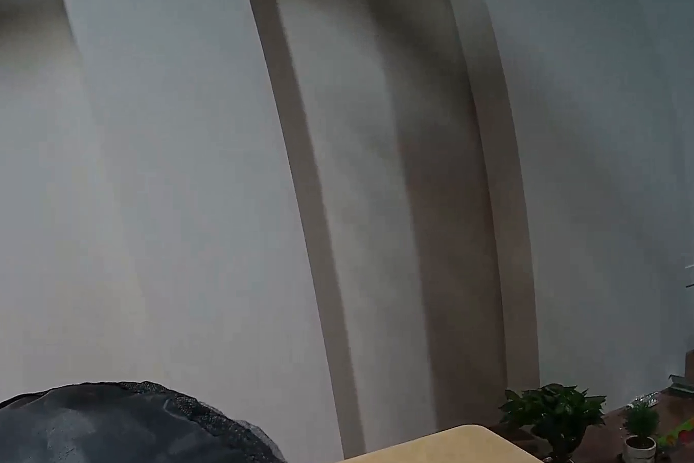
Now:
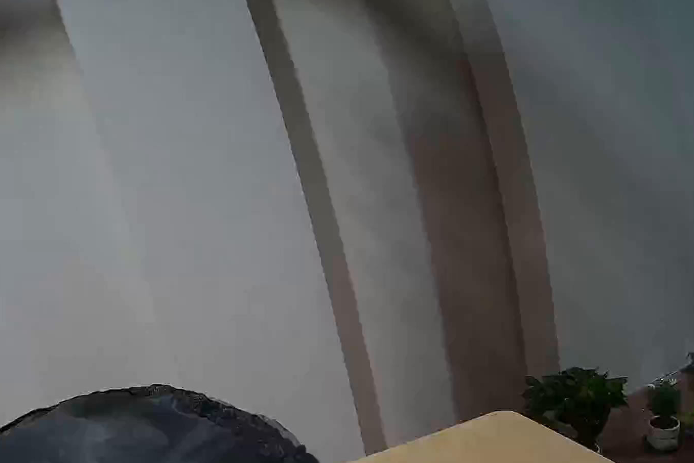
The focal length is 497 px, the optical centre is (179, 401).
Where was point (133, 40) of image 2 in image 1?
[135, 36]
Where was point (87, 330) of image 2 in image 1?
[75, 322]
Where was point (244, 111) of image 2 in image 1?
[242, 113]
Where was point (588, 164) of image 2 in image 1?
[580, 184]
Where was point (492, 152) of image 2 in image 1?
[486, 168]
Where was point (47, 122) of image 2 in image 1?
[46, 112]
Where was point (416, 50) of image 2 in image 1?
[416, 62]
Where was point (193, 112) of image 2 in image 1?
[191, 111]
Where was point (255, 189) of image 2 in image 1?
[249, 191]
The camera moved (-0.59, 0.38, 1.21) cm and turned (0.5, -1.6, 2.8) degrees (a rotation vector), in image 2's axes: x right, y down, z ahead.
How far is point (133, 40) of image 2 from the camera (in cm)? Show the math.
In image 1: (135, 36)
Lens distortion: too large to triangulate
Depth by eye ≈ 124.6 cm
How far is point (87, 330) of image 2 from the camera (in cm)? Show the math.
In image 1: (75, 322)
Lens distortion: small
With the camera's turn undone = (75, 322) rotated by (-0.5, 1.6, -2.8) degrees = (86, 332)
Disparity in y = 332 - 330 = 2 px, too small to triangulate
Depth by eye ≈ 162.4 cm
